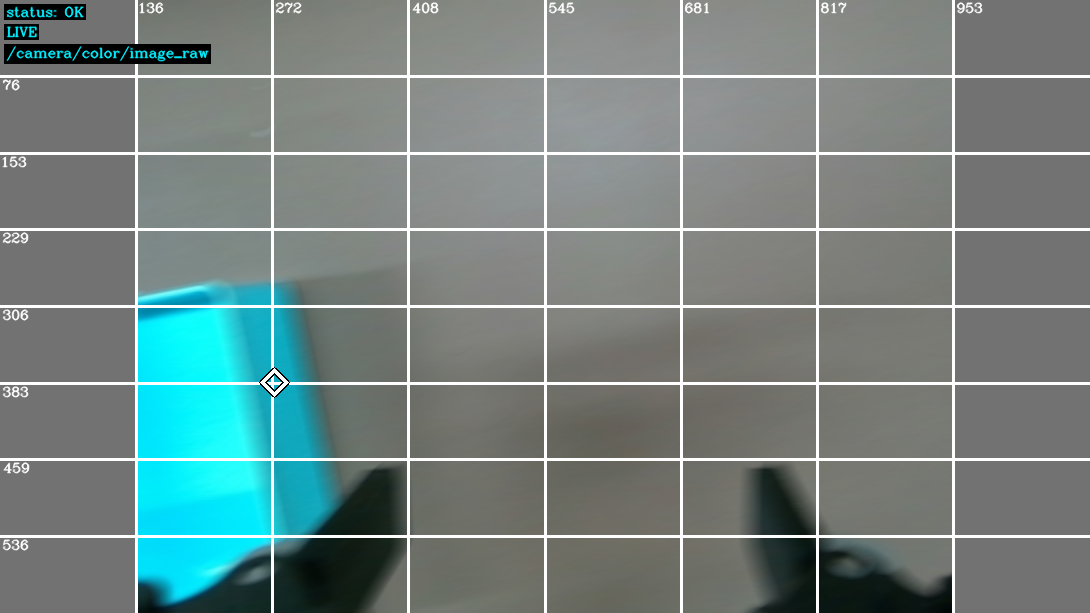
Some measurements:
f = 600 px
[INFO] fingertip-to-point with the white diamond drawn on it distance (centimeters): 44.9
